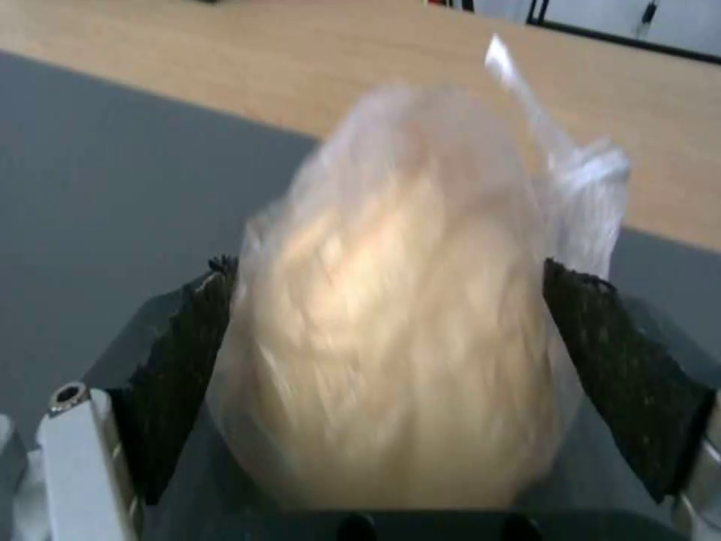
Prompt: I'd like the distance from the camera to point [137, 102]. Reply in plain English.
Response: Its depth is about 18.1cm.

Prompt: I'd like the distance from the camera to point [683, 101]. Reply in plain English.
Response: Its depth is about 26.3cm.

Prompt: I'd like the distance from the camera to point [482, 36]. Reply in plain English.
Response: Its depth is about 30.1cm.

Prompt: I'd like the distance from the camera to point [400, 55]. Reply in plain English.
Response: Its depth is about 26.4cm.

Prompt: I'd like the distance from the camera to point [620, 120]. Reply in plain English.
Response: Its depth is about 23.2cm.

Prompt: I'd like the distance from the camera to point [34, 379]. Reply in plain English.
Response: Its depth is about 9.9cm.

